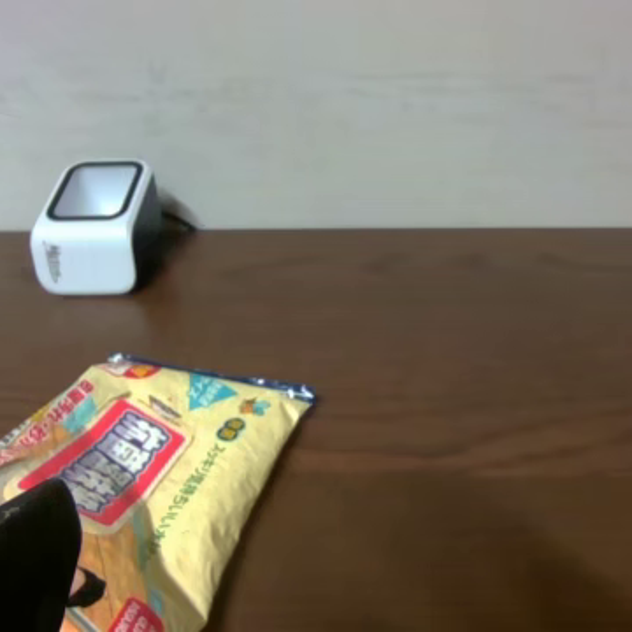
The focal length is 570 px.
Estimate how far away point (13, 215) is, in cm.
61.6
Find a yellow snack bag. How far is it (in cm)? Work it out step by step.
Pixel: (160, 438)
Edges: (16, 430), (238, 539)
Apparent size = sqrt((238 - 16)**2 + (539 - 430)**2) = 247 px
Physical size ~ 11.5 cm
Depth = focal length * physical size / apparent size = 570 * 11.5 / 247 = 26.5 cm
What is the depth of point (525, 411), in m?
0.357
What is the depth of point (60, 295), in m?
0.497
